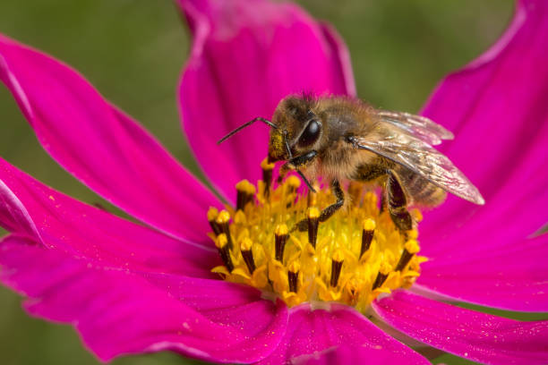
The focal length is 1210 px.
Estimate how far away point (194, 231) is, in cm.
8.3
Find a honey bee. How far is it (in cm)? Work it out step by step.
Position in the image: (365, 152)
Opposite edges: (238, 127), (483, 200)
Span in pixels = sqrt((483 - 238)^2 + (200 - 127)^2) = 256 px
True span: about 1.6 cm
Depth = focal length * true span / span in pixels = 1210 * 1.6 / 256 = 7.6 cm
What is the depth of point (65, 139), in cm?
8.1
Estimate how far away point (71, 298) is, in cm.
5.9
